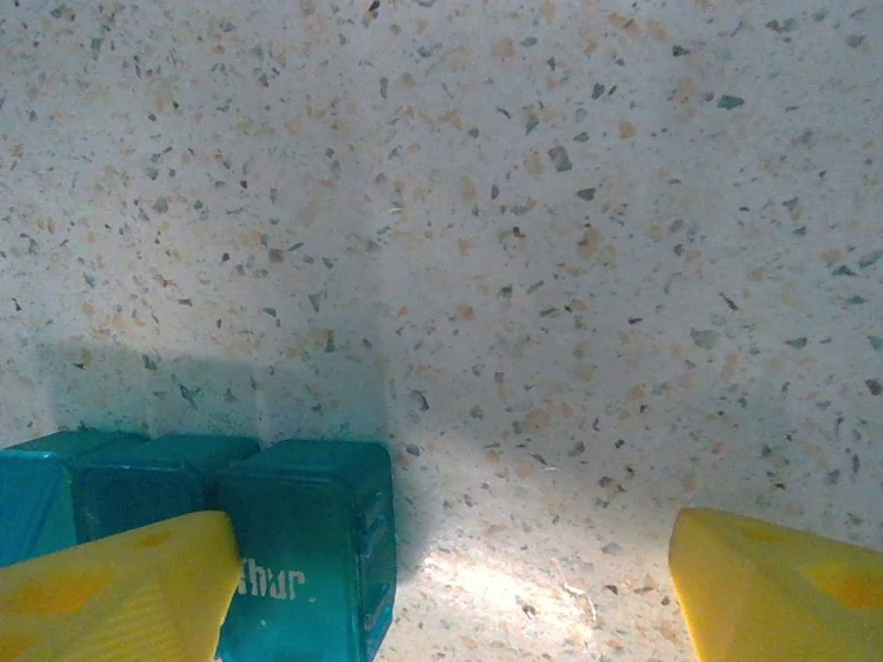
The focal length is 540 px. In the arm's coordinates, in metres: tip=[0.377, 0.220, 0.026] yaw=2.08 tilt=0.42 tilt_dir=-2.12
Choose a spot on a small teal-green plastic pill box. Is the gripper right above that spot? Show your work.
Small teal-green plastic pill box: pixel (308, 504)
Going straight down, the gripper lands at: (467, 502)
Gap right in the picture: about -0.024 m
Gap up in the picture: about 0.006 m
Picture right, in the arm's axes = (cos(yaw), sin(yaw)) = (cos(2.08), sin(2.08)) = (-0.487, 0.873)
Picture up, in the arm's axes = (-sin(yaw), cos(yaw)) = (-0.873, -0.487)
Move = gap right * picture right + gap up * picture up = -0.024 * (-0.487, 0.873) + 0.006 * (-0.873, -0.487) = (0.006, -0.024) m
Target = tip + move = (0.377, 0.220) + (0.006, -0.024) = (0.383, 0.196) m
Length of the move = sqrt(0.006^2 + (-0.024)^2) = 0.025 m
Lined up (within 0.02 m)? 0.025 >= 0.02, so no
